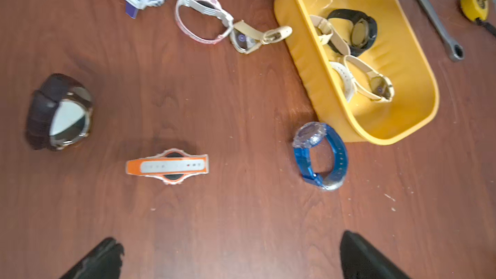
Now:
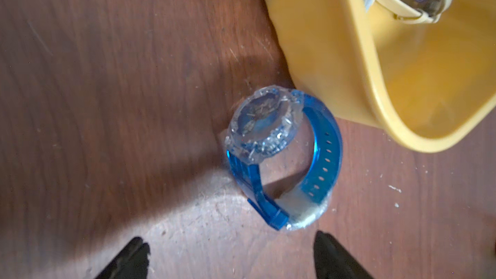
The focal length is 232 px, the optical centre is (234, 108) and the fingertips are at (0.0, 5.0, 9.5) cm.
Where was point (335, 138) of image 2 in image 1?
[343, 148]
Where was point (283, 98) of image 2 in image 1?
[317, 124]
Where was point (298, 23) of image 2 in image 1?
[321, 98]
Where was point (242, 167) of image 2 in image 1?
[301, 154]
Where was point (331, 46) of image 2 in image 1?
[335, 105]
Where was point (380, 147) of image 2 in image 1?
[375, 168]
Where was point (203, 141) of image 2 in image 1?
[282, 145]
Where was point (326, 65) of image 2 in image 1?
[334, 113]
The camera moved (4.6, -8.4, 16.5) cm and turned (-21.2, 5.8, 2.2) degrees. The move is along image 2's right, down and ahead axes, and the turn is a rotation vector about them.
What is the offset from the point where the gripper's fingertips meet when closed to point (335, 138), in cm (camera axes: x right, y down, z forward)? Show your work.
Same point in image 1: (343, 148)
Lens distortion: small
With the camera's turn undone = (343, 148) rotated by (21.2, -5.8, -2.2) degrees = (316, 58)
Shift in y = 58 - 138 = -80 px
Pixels from centre = 58 - 108 = -50 px
Depth = (focal length * move down - pixels from centre * move ahead) / shift = (232 * (-8.4) - (-50) * 16.5) / (-80) = (-1948.8 - (-825)) / (-80) = -1123.8 / (-80) = 14.0 cm
Right of the camera = (x - centre x) * depth / focal length = (335 - 234) * 14.0 / 232 = 6.1 cm
Down from the camera = (y - centre y) * depth / focal length = (138 - 108) * 14.0 / 232 = 1.8 cm
From the fingertips = (right, down, depth) - fingertips = (6.1, 1.8, 14.0) - (0.0, 5.0, 9.5) = (6.1, -3.2, 4.5) cm
If I closed now, would that point be between the fingertips? no
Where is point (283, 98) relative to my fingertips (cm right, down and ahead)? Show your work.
Same point in image 1: (317, 124)
Lens distortion: small
With the camera's turn undone = (317, 124) rotated by (21.2, -5.8, -2.2) degrees = (293, 34)
Shift in y = 34 - 98 = -64 px
Pixels from centre = 34 - 108 = -74 px
Depth = (focal length * move down - pixels from centre * move ahead) / shift = (232 * (-8.4) - (-74) * 16.5) / (-64) = (-1948.8 - (-1221)) / (-64) = -727.8 / (-64) = 11.4 cm
Right of the camera = (x - centre x) * depth / focal length = (283 - 234) * 11.4 / 232 = 2.4 cm
Down from the camera = (y - centre y) * depth / focal length = (98 - 108) * 11.4 / 232 = -0.5 cm
From the fingertips = (right, down, depth) - fingertips = (2.4, -0.5, 11.4) - (0.0, 5.0, 9.5) = (2.4, -5.5, 1.9) cm
If I closed now, would that point be between the fingertips? no
